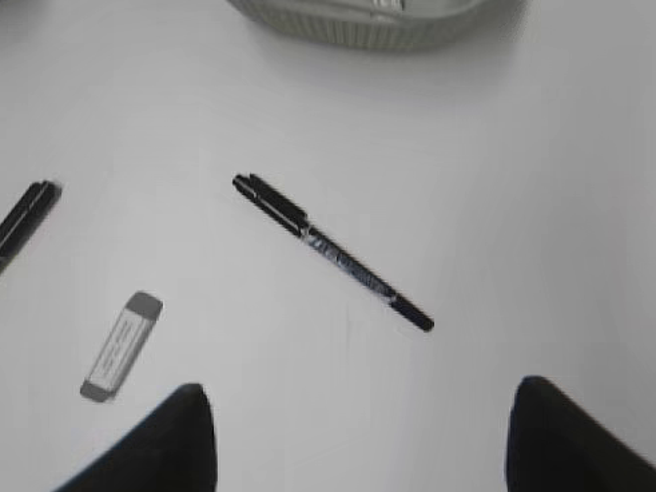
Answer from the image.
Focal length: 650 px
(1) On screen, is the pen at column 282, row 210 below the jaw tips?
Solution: no
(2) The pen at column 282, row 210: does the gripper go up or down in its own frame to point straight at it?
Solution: down
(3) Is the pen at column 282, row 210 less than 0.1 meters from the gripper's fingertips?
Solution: no
